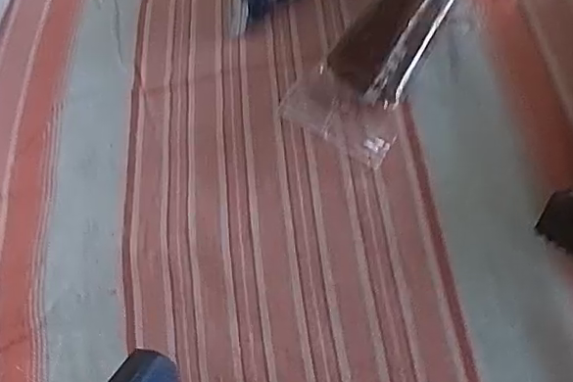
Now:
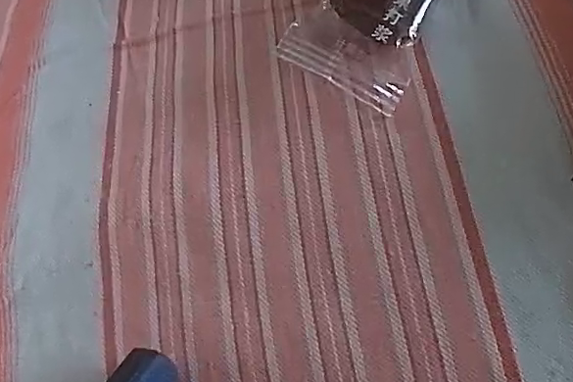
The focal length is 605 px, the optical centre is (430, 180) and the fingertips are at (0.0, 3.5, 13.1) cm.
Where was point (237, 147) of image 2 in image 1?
[244, 191]
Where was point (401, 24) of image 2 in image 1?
[388, 86]
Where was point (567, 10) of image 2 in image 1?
[539, 70]
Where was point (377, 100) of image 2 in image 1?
[367, 155]
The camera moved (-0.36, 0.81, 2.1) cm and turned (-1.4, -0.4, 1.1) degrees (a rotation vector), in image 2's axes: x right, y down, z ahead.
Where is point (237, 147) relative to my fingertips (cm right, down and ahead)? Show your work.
Match in image 1: (244, 191)
Lens distortion: small
With the camera's turn undone = (244, 191) rotated by (1.4, 0.4, -1.1) degrees = (249, 180)
Disparity in y = 180 - 147 = 33 px
Pixels from centre = 180 - 180 = 0 px
Depth = (focal length * move down - pixels from centre * move ahead) / disparity = (605 * 0.81 - 0 * 2.1) / 33 = (490.05 - 0) / 33 = 490.05 / 33 = 14.8 cm
Right of the camera ~ -4.9 cm
Down from the camera ~ -0.8 cm
Offset = (right, down, depth) - fingertips = (-4.9, -0.8, 14.8) - (0.0, 3.5, 13.1) = (-4.9, -4.3, 1.7) cm
Would the fingertips close on that exact spot? no
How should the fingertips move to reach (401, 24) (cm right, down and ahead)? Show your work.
Match in image 1: (388, 86)
Lens distortion: small
With the camera's turn undone = (388, 86) rotated by (1.4, 0.4, -1.1) degrees = (390, 72)
Disparity in y = 72 - 24 = 48 px
Pixels from centre = 72 - 180 = -108 px
Depth = (focal length * move down - pixels from centre * move ahead) / disparity = (605 * 0.81 - (-108) * 2.1) / 48 = (490.05 - (-226.8)) / 48 = 716.85 / 48 = 14.9 cm
Right of the camera = (x - centre x) * depth / focal length = (401 - 430) * 14.9 / 605 = -0.7 cm
Down from the camera = (y - centre y) * depth / focal length = (24 - 180) * 14.9 / 605 = -3.8 cm
Offset = (right, down, depth) - fingertips = (-0.7, -3.8, 14.9) - (0.0, 3.5, 13.1) = (-0.7, -7.3, 1.8) cm
Would the fingertips close on that exact spot? no
